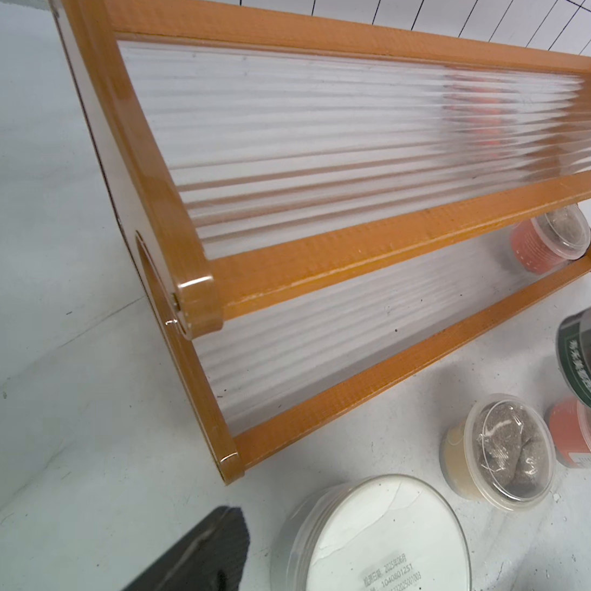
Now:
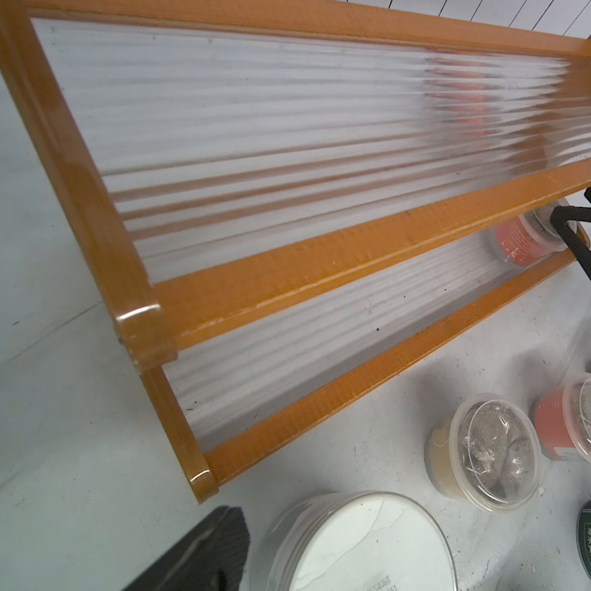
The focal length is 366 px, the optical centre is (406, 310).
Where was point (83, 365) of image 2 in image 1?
[125, 353]
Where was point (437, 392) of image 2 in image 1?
[453, 394]
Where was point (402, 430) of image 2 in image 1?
[418, 429]
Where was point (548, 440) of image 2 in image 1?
[563, 446]
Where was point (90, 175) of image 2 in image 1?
[157, 164]
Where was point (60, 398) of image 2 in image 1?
[104, 382]
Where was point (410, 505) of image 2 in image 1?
[426, 489]
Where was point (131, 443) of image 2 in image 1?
[165, 427]
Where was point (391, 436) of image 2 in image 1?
[407, 434]
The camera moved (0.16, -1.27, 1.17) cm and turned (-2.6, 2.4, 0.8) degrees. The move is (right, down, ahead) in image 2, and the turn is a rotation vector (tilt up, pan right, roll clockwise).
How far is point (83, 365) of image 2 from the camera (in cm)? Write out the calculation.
Same point in image 1: (125, 353)
Lens distortion: small
Without the rotation = (125, 353) rotated by (2.6, -2.4, -0.8) degrees = (102, 342)
Disparity in y = 342 - 365 = -23 px
Pixels from centre = 342 - 310 = 32 px
Depth = (focal length * move down - pixels from centre * move ahead) / disparity = (366 * (-1.27) - 32 * 1.17) / (-23) = (-464.82 - 37.44) / (-23) = -502.26 / (-23) = 21.8 cm
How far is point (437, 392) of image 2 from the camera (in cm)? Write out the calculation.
Same point in image 1: (453, 394)
Lens distortion: small
Without the rotation = (453, 394) rotated by (2.6, -2.4, -0.8) degrees = (438, 376)
Disparity in y = 376 - 392 = -16 px
Pixels from centre = 376 - 310 = 66 px
Depth = (focal length * move down - pixels from centre * move ahead) / disparity = (366 * (-1.27) - 66 * 1.17) / (-16) = (-464.82 - 77.22) / (-16) = -542.04 / (-16) = 33.9 cm
